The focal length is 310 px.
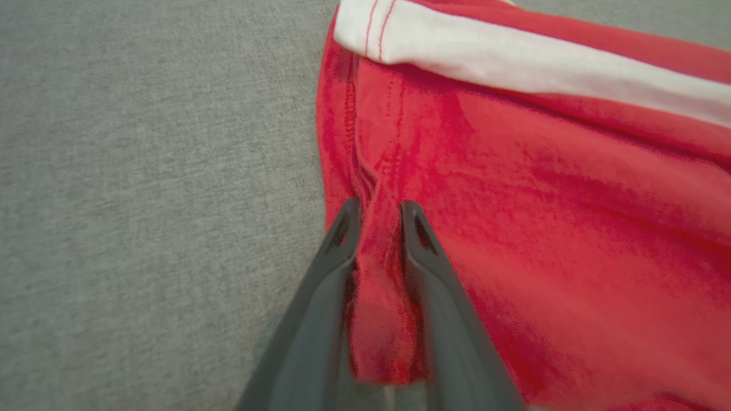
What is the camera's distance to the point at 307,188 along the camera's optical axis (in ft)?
0.327

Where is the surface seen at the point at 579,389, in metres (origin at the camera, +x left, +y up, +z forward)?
(-0.054, -0.047, 0.077)

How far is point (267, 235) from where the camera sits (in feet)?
0.303

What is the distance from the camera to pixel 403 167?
101 millimetres

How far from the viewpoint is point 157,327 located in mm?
81

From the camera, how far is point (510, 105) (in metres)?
0.108

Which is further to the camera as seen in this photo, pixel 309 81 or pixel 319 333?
pixel 309 81

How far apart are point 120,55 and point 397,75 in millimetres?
107

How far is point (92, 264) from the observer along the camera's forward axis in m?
0.085

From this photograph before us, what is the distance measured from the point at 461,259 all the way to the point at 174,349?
0.079 meters

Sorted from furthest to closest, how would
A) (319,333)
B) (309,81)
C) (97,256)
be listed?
(309,81), (97,256), (319,333)

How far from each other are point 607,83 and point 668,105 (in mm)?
24

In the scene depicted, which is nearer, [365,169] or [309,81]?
[365,169]

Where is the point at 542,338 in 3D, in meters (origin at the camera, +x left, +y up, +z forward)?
(-0.046, -0.034, 0.079)

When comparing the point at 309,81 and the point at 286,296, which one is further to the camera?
the point at 309,81

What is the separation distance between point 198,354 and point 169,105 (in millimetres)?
83

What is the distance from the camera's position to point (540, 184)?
0.099 meters

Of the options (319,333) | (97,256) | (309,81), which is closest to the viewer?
(319,333)

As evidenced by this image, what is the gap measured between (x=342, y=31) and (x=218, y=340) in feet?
0.335

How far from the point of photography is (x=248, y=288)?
86mm

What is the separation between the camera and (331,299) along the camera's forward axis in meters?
0.068

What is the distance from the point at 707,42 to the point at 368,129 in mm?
220

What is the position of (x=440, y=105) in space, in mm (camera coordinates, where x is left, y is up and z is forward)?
(-27, 36, 109)
